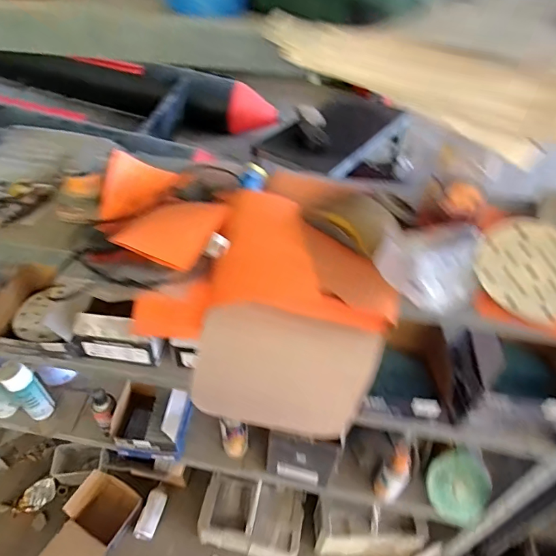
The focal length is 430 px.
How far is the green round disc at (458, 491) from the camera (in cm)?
98.0
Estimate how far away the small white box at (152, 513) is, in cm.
132.5
